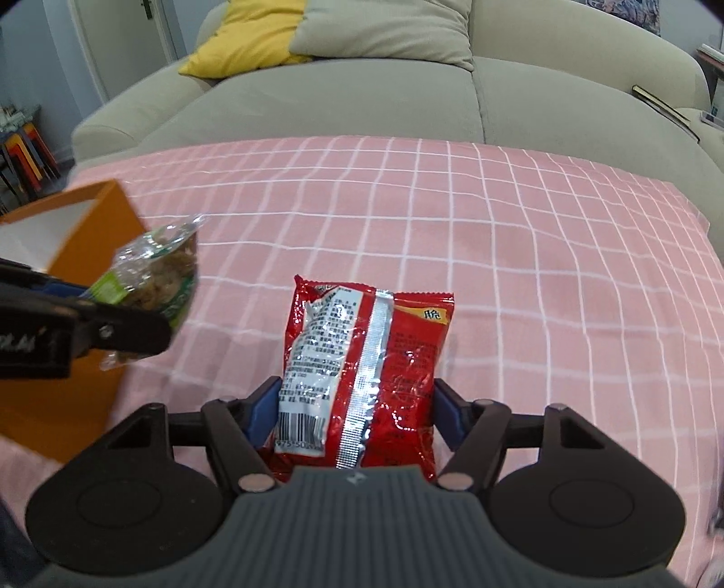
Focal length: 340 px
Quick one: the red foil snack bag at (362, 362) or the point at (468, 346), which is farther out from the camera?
the point at (468, 346)
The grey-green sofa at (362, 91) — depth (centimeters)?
Estimated at 53.3 cm.
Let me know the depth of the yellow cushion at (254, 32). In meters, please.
Looks like 0.675 m.
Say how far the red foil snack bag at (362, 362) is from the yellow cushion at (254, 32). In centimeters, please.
Approximately 99.4 cm.
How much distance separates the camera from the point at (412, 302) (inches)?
Somewhere near 5.7 in.
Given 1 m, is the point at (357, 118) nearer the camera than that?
Yes.
